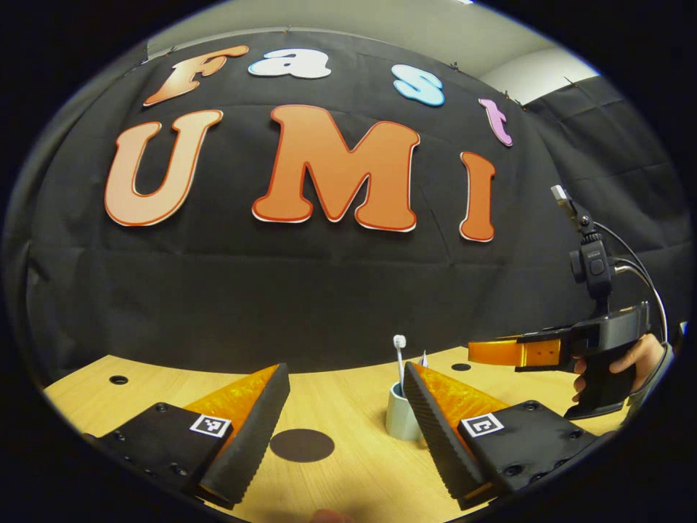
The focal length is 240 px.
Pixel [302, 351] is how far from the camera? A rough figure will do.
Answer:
~514 mm
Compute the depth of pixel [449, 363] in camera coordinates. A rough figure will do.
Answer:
~603 mm
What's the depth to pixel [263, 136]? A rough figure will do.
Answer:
~414 mm
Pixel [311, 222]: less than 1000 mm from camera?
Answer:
yes
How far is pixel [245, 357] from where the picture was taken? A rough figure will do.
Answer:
~465 mm
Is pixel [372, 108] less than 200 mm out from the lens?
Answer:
no
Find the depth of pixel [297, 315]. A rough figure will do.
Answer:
~492 mm
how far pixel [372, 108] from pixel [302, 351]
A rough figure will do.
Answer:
~725 mm
